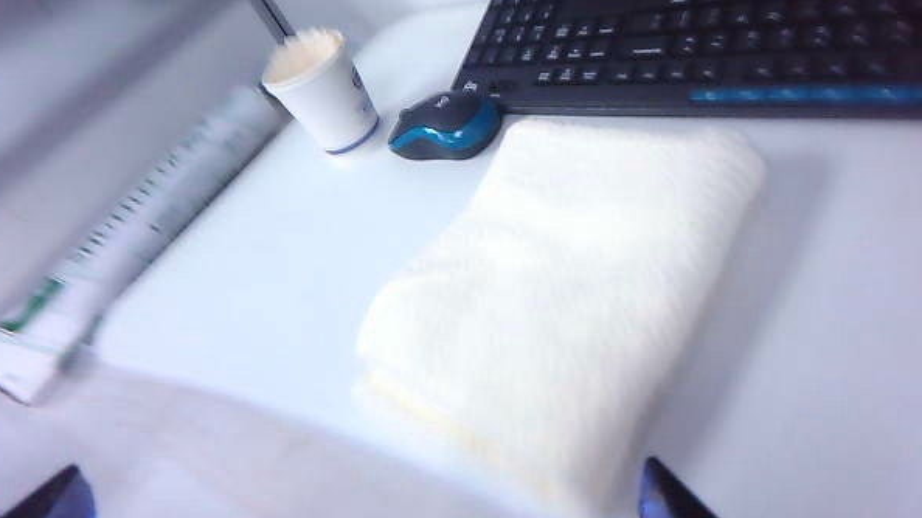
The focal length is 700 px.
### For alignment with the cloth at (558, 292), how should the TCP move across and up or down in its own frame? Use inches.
2.5 to the right / 5.4 down

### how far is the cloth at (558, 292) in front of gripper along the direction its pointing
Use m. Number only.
0.205

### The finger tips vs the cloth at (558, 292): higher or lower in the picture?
lower

